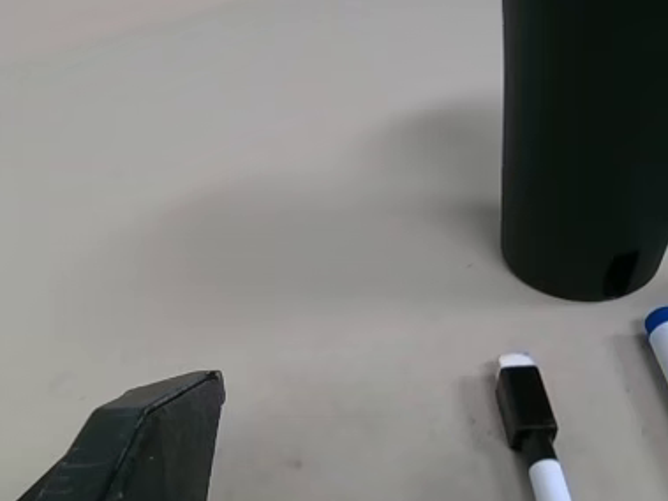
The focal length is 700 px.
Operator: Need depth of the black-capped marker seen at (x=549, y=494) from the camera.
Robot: It's 15.0 centimetres away.
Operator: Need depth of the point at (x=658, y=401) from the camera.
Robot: It's 18.2 centimetres away.
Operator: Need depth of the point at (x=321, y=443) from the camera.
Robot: It's 17.9 centimetres away.
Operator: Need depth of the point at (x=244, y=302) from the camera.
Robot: It's 22.6 centimetres away.
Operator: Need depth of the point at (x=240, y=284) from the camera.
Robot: It's 23.3 centimetres away.
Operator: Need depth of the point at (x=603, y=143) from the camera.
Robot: It's 18.2 centimetres away.
